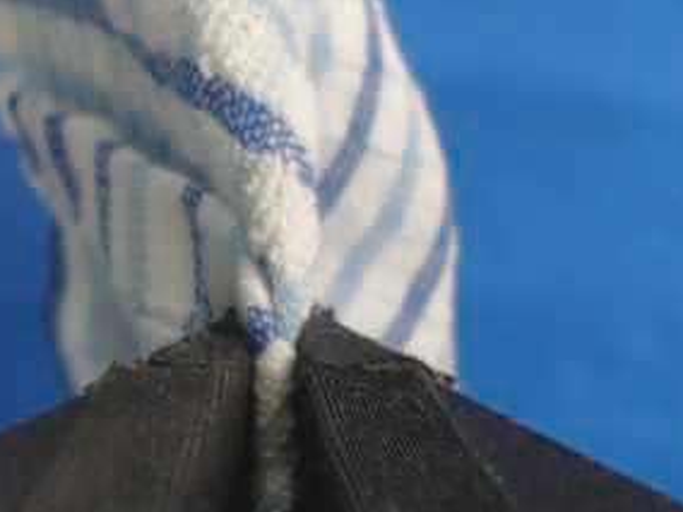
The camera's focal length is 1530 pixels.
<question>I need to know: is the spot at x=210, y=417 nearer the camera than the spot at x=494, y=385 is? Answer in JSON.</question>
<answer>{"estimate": true}</answer>
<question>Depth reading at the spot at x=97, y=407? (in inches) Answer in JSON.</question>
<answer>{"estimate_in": 4.9}</answer>
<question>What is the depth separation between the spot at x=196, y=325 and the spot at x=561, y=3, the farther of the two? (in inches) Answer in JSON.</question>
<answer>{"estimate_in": 10.7}</answer>
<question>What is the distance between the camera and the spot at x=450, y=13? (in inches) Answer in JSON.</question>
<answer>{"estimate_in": 16.7}</answer>
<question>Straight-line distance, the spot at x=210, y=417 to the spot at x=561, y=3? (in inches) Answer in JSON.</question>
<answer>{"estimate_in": 12.7}</answer>
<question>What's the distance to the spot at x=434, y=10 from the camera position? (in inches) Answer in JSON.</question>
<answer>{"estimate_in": 16.7}</answer>
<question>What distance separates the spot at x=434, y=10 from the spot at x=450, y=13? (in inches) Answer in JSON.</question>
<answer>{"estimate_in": 0.2}</answer>
